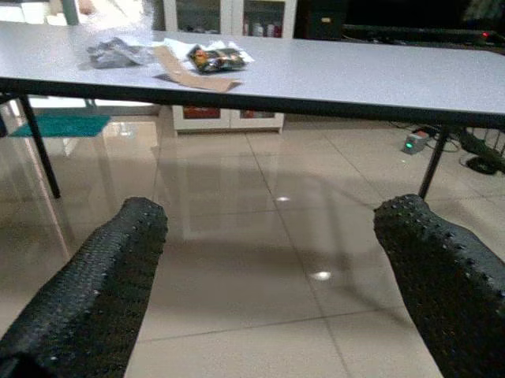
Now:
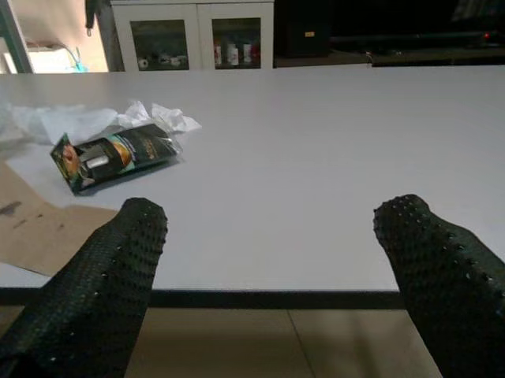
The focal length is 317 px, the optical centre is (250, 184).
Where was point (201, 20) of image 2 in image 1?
[235, 1]
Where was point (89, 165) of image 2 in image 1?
[209, 60]
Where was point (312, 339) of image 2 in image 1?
[308, 254]
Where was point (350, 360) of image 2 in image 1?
[336, 269]
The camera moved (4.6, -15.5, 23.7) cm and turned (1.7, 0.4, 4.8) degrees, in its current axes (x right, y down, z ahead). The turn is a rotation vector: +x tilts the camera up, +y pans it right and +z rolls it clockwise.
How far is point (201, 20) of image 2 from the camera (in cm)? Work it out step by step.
In image 1: (235, 1)
Lens distortion: small
Without the rotation = (235, 1) rotated by (-1.7, -0.4, -4.8) degrees = (218, 15)
Disparity in x = 218 - 201 = 17 px
Pixels from centre = 218 - 250 = -32 px
Depth = (focal length * move right - pixels from centre * move ahead) / disparity = (317 * 4.6 - (-32) * 23.7) / 17 = (1458.2 - (-758.4)) / 17 = 2216.6 / 17 = 130.4 cm
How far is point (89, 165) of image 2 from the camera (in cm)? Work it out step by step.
In image 1: (209, 60)
Lens distortion: small
Without the rotation = (209, 60) rotated by (-1.7, -0.4, -4.8) degrees = (197, 74)
Disparity in x = 197 - 89 = 108 px
Pixels from centre = 197 - 250 = -53 px
Depth = (focal length * move right - pixels from centre * move ahead) / disparity = (317 * 4.6 - (-53) * 23.7) / 108 = (1458.2 - (-1256.1)) / 108 = 2714.3 / 108 = 25.1 cm
